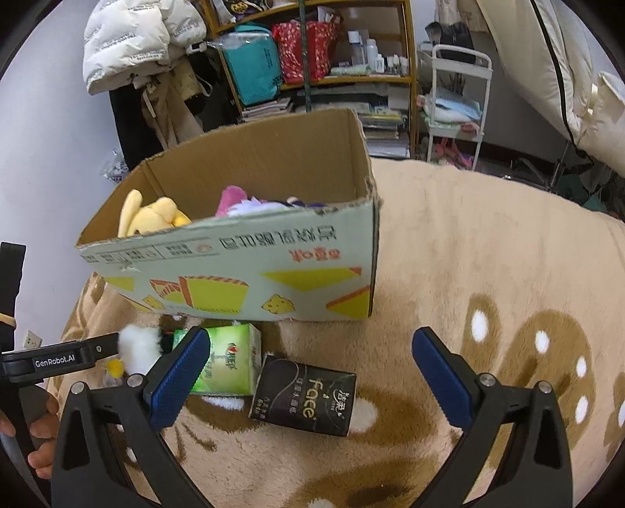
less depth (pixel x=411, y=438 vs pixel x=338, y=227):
pixel x=338, y=227
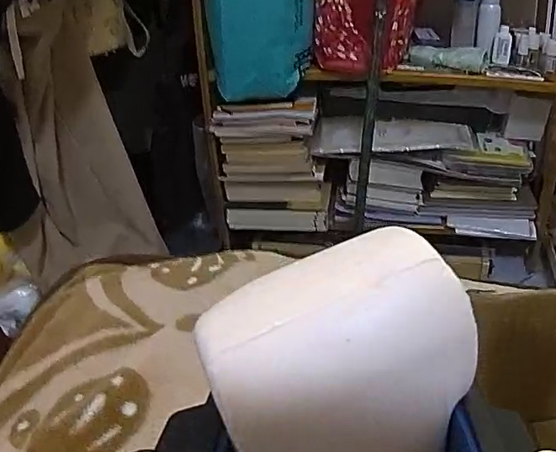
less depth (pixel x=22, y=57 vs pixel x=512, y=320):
pixel x=512, y=320
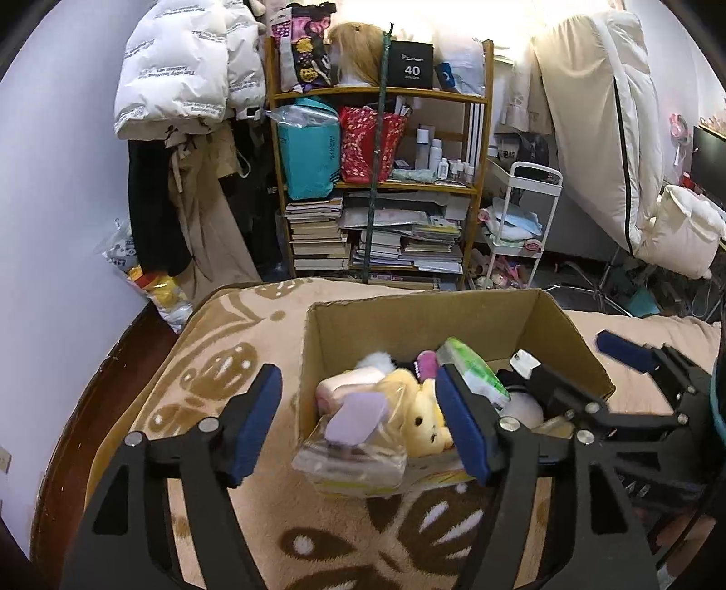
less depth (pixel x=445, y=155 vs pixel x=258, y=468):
pixel x=258, y=468
